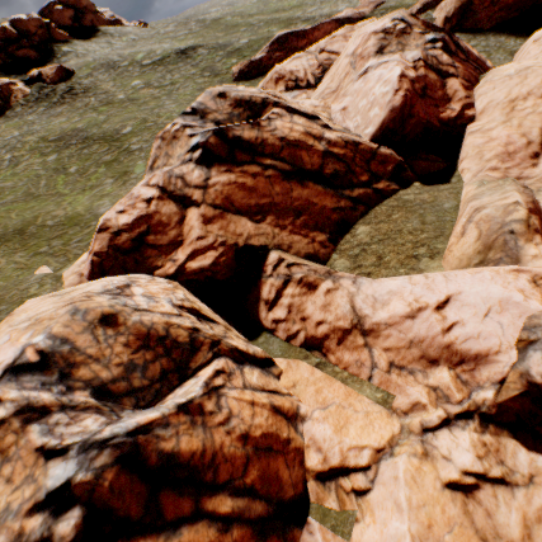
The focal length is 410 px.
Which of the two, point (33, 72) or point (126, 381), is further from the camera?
point (33, 72)

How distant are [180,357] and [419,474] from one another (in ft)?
26.1

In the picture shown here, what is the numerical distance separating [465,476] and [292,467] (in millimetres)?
4930

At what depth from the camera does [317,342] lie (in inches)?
634

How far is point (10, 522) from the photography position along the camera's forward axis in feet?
30.7

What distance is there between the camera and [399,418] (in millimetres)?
12837

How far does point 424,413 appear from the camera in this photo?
40.1 feet

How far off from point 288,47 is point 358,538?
46096 millimetres

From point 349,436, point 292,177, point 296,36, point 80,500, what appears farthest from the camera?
point 296,36

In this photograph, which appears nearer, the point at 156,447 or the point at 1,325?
the point at 156,447

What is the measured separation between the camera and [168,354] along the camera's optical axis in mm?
13402

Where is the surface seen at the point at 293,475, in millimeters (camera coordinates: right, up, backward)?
(764, -6065, -12299)

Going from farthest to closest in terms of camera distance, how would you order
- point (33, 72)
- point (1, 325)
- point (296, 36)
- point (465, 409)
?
point (33, 72) → point (296, 36) → point (1, 325) → point (465, 409)

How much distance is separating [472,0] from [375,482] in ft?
140

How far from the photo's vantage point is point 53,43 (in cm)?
6001

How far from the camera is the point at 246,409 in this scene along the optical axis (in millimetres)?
12664

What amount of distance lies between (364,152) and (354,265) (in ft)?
24.2

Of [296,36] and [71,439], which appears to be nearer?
[71,439]

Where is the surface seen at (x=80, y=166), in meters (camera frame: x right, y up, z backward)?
(-15.83, 8.93, -36.81)

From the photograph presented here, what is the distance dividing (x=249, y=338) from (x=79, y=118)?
39.3m

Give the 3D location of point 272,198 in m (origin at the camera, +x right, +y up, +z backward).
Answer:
(0.18, 3.60, -20.13)

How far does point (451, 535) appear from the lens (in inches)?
392

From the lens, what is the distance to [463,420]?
37.8 feet
